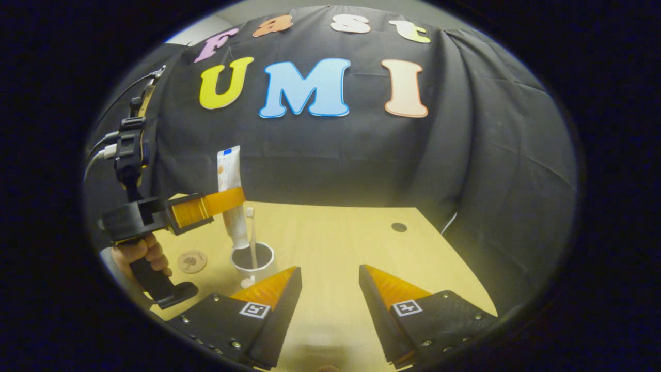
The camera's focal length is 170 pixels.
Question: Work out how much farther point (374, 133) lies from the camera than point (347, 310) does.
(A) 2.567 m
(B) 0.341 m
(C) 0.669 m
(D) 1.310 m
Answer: B

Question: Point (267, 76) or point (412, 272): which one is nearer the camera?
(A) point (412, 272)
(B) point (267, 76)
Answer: A

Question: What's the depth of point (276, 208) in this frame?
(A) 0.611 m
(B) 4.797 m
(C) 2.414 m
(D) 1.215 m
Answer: A

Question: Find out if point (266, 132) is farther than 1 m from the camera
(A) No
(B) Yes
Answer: A

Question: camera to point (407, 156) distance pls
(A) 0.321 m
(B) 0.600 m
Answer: B

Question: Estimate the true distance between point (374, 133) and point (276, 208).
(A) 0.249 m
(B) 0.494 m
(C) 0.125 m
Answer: B

